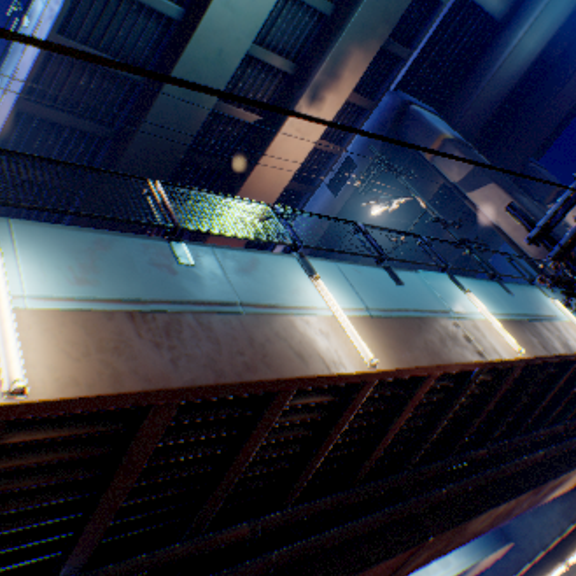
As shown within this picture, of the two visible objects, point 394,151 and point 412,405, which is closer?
point 412,405

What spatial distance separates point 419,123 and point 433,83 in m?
3.74

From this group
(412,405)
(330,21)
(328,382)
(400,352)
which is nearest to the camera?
(328,382)

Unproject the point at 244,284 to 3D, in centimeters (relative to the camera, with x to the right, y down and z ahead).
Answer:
(-61, -11, 853)

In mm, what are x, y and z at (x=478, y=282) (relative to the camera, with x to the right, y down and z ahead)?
(4930, -178, 14171)

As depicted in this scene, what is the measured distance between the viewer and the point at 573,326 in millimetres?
15831

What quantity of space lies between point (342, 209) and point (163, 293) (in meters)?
22.9

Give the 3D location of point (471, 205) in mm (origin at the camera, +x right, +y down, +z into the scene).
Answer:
(8622, -3870, 25185)

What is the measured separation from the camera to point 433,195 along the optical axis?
36217 millimetres

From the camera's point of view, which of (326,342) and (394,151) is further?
(394,151)

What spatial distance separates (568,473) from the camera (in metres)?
17.5

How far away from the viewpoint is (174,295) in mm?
7518

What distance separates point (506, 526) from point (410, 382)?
49.9ft

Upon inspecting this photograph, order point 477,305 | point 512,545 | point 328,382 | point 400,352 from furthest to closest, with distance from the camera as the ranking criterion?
1. point 512,545
2. point 477,305
3. point 400,352
4. point 328,382

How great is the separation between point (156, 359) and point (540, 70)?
33.5 m

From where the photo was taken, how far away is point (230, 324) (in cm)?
774

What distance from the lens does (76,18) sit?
17.5m

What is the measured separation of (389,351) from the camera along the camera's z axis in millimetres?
9406

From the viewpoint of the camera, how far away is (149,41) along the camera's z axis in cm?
1902

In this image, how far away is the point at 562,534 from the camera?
22235mm

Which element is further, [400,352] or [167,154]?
[167,154]

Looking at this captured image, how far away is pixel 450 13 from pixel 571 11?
7.25 m

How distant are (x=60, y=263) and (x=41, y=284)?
1.48 feet
